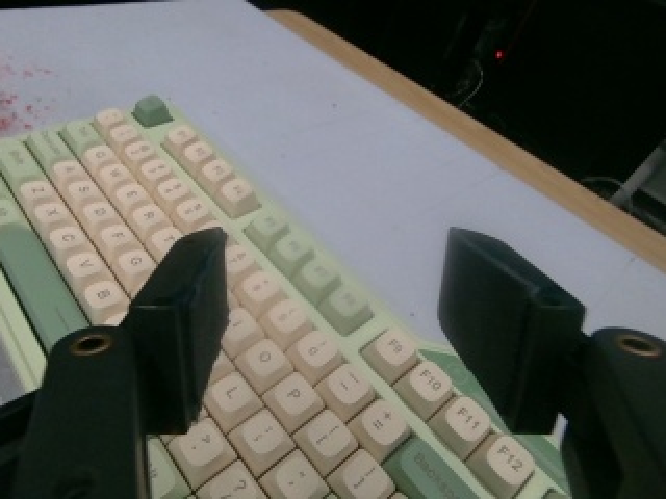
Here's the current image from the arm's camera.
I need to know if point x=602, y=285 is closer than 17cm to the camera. no
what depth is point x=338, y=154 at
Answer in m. 0.36m
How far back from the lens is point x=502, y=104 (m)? 1.78m
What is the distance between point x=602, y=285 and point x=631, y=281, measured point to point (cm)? 3cm
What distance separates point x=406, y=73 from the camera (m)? 1.67m
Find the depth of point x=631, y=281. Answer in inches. 13in
